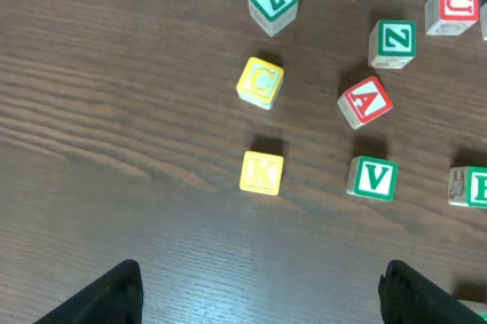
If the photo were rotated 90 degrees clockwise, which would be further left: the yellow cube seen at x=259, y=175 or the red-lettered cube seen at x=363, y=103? the yellow cube
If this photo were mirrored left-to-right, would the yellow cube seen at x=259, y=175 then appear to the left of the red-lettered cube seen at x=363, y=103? no
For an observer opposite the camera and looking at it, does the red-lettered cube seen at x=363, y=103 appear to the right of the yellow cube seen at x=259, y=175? no
